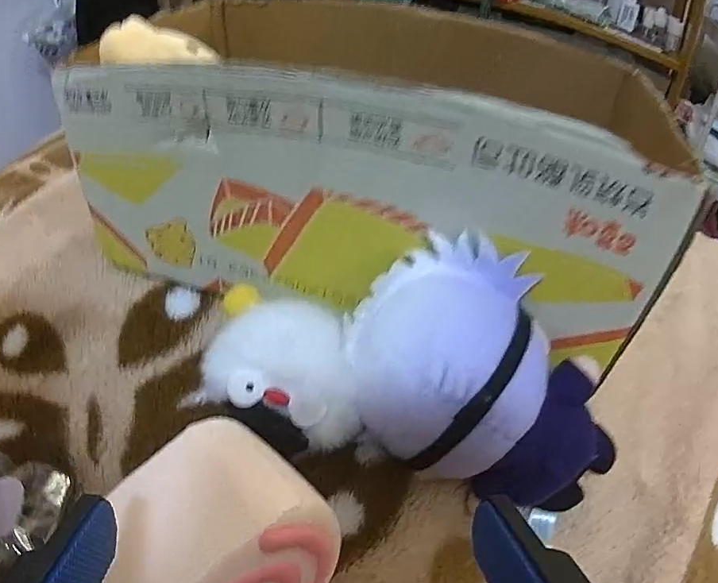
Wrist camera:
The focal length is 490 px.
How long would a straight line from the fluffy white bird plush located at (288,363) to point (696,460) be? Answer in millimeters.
193 mm
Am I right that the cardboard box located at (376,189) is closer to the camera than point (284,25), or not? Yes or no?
yes
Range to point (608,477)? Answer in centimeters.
17.7 cm
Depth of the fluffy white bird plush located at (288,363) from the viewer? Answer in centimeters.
16.0 cm
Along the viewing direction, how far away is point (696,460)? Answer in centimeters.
18.2 cm
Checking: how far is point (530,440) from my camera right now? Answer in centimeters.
14.6 cm
